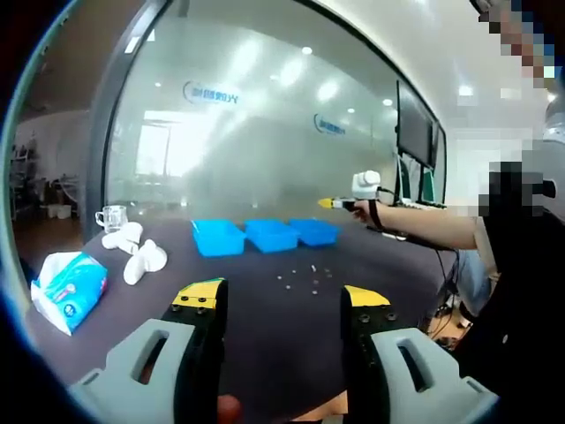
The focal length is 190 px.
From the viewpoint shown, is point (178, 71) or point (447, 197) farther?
point (447, 197)

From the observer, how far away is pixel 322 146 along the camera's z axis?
94.5 cm

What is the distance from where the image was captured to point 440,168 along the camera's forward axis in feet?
8.236

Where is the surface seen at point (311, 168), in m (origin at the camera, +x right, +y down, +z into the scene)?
(0.120, -0.183, 0.927)

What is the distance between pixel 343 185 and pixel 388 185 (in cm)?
57.2

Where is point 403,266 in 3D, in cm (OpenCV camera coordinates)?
(32.9, 17.4, 43.5)

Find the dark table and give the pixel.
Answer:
[132,314]

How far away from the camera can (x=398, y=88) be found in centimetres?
66.9

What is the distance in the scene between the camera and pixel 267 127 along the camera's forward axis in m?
0.773

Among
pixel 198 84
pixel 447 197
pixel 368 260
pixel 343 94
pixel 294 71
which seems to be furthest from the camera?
pixel 447 197

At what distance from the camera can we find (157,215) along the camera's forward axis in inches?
23.47

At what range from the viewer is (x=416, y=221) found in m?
0.361

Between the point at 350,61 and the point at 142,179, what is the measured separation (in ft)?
4.602

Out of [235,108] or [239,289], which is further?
[235,108]

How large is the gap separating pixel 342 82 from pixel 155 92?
1.025 metres

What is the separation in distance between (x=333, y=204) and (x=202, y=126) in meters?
0.559

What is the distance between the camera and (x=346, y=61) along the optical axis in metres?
0.958

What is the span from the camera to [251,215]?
804 millimetres
